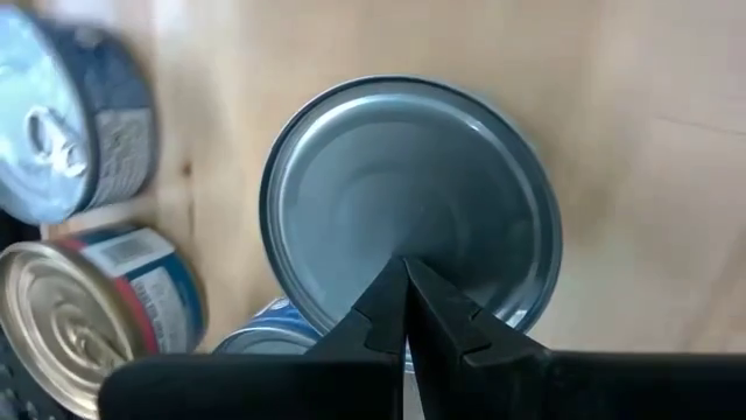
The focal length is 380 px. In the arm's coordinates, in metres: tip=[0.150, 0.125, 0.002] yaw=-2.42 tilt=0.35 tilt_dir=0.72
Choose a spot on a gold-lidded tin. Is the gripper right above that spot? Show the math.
Gold-lidded tin: at (70, 333)
Going straight down, the gripper lands at: (422, 256)
Offset right in the picture ≈ -0.134 m
Offset up in the picture ≈ -0.040 m
Picture right, in the arm's axes = (cos(yaw), sin(yaw)) = (cos(-2.42), sin(-2.42)) = (-0.751, -0.661)
Picture up, in the arm's axes = (-sin(yaw), cos(yaw)) = (0.661, -0.751)
Move = offset right · picture right + offset up · picture up = -0.134 · (-0.751, -0.661) + (-0.040) · (0.661, -0.751) = (0.074, 0.119) m
New position = tip + move = (0.150, 0.125) + (0.074, 0.119) = (0.224, 0.244) m
Distance to move = √(0.074² + 0.119²) = 0.140 m
Lined up (within 0.02 m)? 0.140 ≥ 0.02, so no
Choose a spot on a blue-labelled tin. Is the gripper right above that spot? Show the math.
Blue-labelled tin: at (266, 334)
Going straight down, the gripper lands at: (422, 256)
Offset right in the picture ≈ -0.045 m
Offset up in the picture ≈ -0.024 m
Picture right, in the arm's axes = (cos(yaw), sin(yaw)) = (cos(-2.42), sin(-2.42)) = (-0.751, -0.661)
Picture up, in the arm's axes = (-sin(yaw), cos(yaw)) = (0.661, -0.751)
Move = offset right · picture right + offset up · picture up = -0.045 · (-0.751, -0.661) + (-0.024) · (0.661, -0.751) = (0.018, 0.048) m
New position = tip + move = (0.150, 0.125) + (0.018, 0.048) = (0.168, 0.173) m
Distance to move = √(0.018² + 0.048²) = 0.051 m
Lined up (within 0.02 m)? 0.051 ≥ 0.02, so no
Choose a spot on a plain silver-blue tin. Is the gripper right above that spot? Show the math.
Plain silver-blue tin: at (408, 203)
Going straight down, the gripper lands at: (422, 256)
Offset right in the picture ≈ -0.001 m
Offset up in the picture ≈ 0.023 m
Picture right, in the arm's axes = (cos(yaw), sin(yaw)) = (cos(-2.42), sin(-2.42)) = (-0.751, -0.661)
Picture up, in the arm's axes = (-sin(yaw), cos(yaw)) = (0.661, -0.751)
Move = offset right · picture right + offset up · picture up = -0.001 · (-0.751, -0.661) + 0.023 · (0.661, -0.751) = (0.016, -0.017) m
New position = tip + move = (0.150, 0.125) + (0.016, -0.017) = (0.166, 0.108) m
Distance to move = √(0.016² + (-0.017)²) = 0.023 m
Lined up (within 0.02 m)? 0.023 ≥ 0.02, so no
